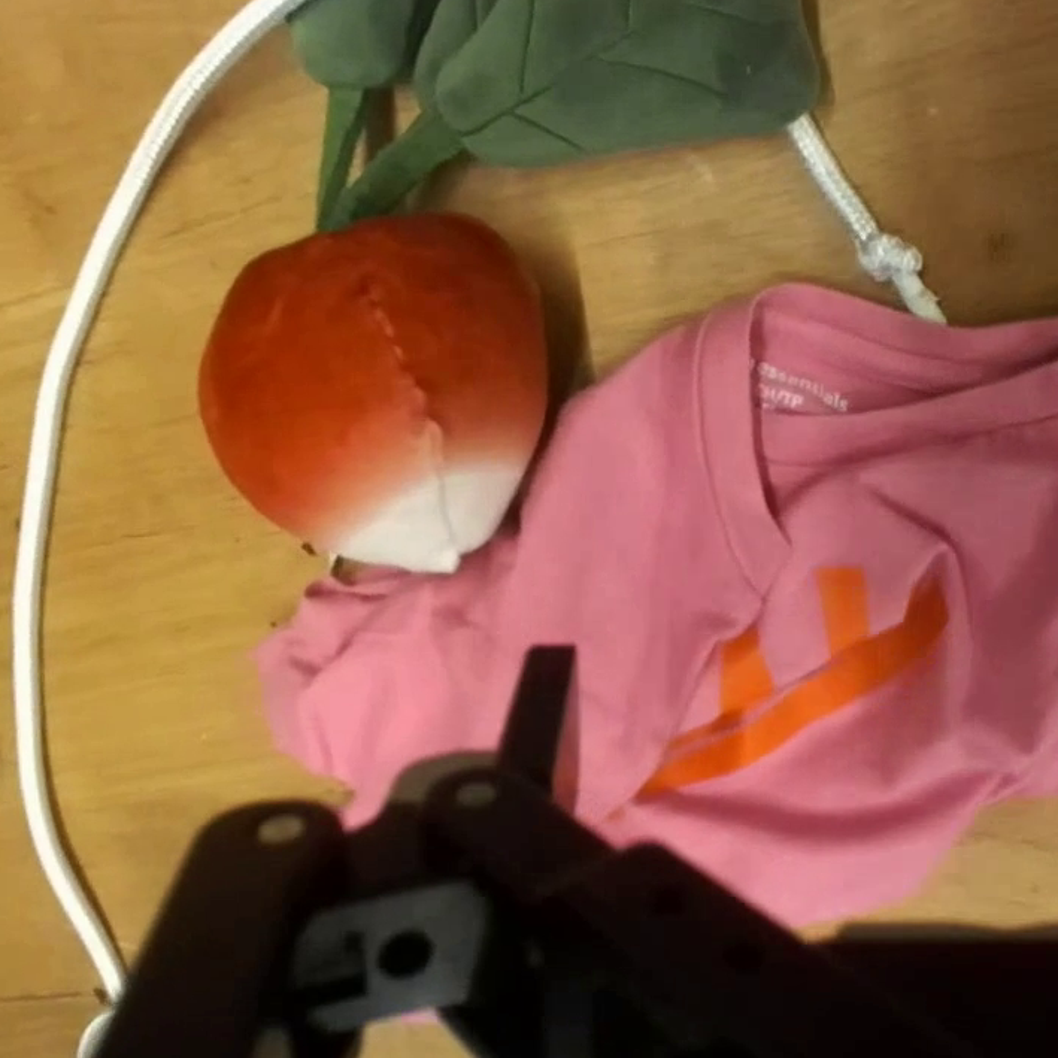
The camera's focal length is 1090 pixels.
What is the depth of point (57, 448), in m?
0.32
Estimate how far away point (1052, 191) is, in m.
0.24
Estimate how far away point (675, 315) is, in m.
0.27
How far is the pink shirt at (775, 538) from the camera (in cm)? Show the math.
Actual size ≈ 15.5 cm
Endpoints: (711, 311), (879, 907)
Size in pixels = √((879 − 711)² + (907 − 311)²) = 619 px
Distance = focal length × actual size ÷ size in pixels = 1090 × 15.5 ÷ 619 = 27.3 cm
